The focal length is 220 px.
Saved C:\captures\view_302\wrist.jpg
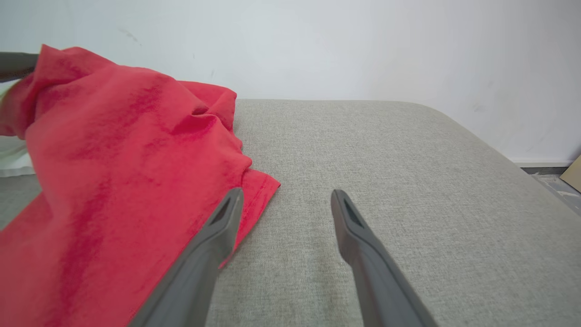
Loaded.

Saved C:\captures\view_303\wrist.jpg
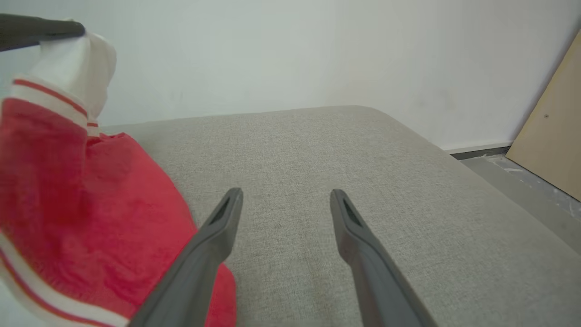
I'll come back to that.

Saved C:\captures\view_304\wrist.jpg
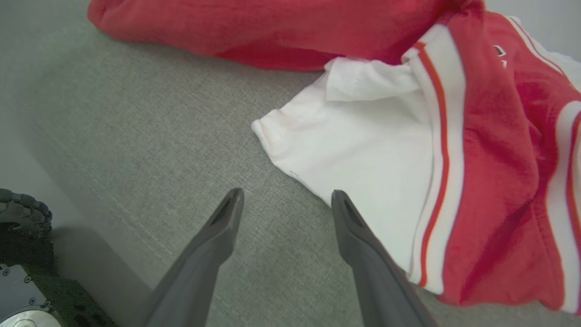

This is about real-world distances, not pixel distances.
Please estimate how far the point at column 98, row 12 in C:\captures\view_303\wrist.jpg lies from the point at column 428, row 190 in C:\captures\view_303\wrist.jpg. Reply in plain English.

The actual distance between the point at column 98, row 12 in C:\captures\view_303\wrist.jpg and the point at column 428, row 190 in C:\captures\view_303\wrist.jpg is close to 66.6 cm.

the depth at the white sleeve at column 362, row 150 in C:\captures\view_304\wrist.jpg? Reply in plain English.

The white sleeve at column 362, row 150 in C:\captures\view_304\wrist.jpg appears at a camera distance of 13.8 cm.

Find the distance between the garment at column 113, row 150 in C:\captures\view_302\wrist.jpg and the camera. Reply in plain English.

The camera's distance to the garment at column 113, row 150 in C:\captures\view_302\wrist.jpg comes out to 15.4 cm.

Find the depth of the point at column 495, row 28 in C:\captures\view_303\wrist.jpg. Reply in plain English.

The camera sees the point at column 495, row 28 in C:\captures\view_303\wrist.jpg at a depth of 58.2 cm.

